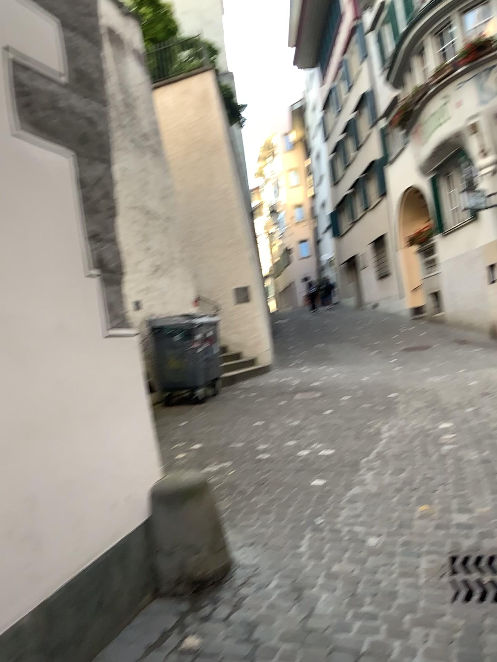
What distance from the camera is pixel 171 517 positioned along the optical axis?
2.55m

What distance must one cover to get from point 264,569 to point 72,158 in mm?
2135

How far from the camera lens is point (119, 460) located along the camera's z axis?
2.52 m

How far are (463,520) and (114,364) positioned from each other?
205cm

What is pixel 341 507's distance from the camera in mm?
3373

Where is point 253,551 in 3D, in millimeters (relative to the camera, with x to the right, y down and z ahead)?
(33, 1186, 2879)

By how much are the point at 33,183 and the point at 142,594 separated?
6.10ft

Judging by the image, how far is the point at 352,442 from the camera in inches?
190

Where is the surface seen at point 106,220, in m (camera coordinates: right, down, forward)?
(-0.70, -0.51, 2.73)

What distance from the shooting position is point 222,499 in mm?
3725

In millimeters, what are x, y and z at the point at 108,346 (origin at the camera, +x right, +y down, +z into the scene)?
(-650, 107, 2588)

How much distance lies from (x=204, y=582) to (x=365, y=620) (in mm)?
762

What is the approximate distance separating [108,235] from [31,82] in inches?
29.3

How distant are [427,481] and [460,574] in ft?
4.07

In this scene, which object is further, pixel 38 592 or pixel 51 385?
pixel 51 385

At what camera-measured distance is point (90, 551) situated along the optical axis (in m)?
2.24

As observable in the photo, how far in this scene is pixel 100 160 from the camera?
8.95 ft

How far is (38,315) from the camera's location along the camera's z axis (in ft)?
7.17

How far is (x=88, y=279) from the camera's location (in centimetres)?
252
